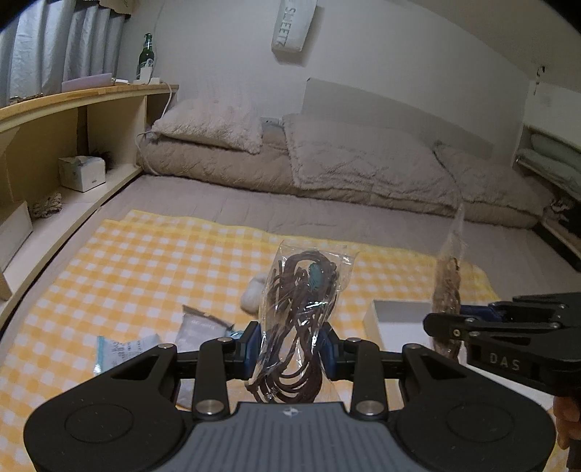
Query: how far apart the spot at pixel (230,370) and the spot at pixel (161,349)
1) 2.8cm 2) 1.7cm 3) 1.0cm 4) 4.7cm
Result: 1) 2.8cm
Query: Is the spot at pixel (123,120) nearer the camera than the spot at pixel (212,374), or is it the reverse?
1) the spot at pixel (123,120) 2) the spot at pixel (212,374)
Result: 2) the spot at pixel (212,374)
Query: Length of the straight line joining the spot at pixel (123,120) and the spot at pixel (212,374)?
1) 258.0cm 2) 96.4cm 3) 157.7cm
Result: 2) 96.4cm
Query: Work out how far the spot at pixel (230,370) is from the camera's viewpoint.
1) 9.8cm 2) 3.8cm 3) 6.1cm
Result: 1) 9.8cm
